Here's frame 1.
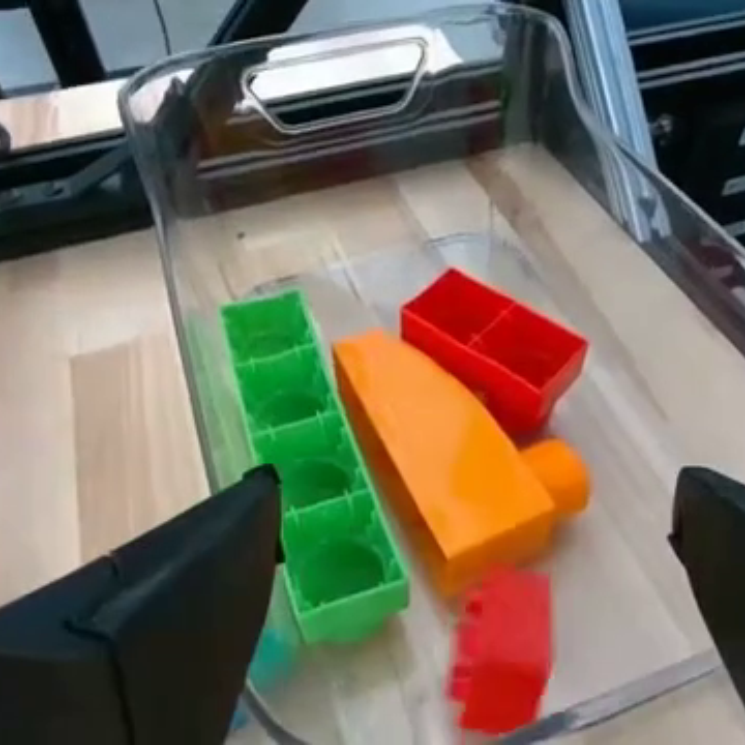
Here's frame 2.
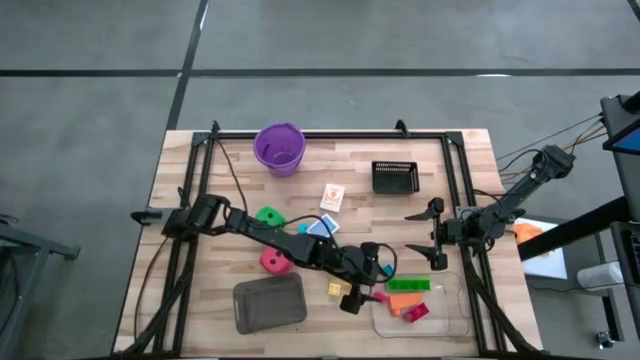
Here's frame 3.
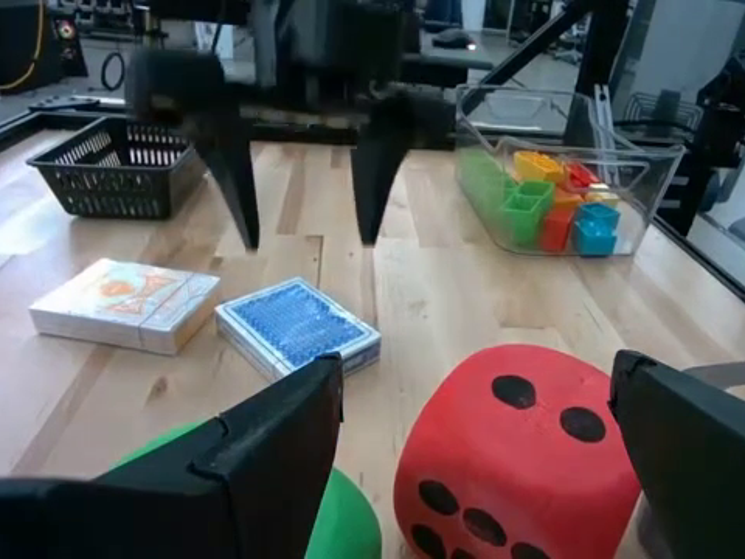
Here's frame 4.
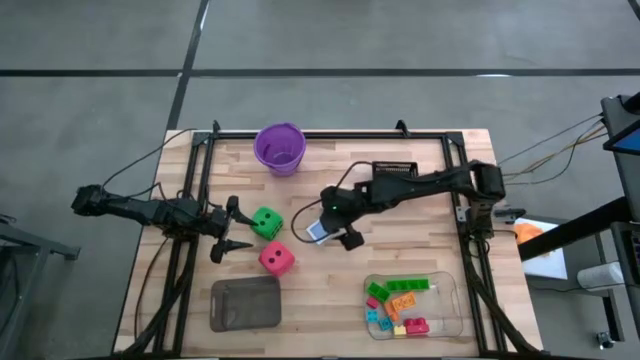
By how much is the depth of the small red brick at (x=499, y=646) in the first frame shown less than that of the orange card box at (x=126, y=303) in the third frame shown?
142 mm
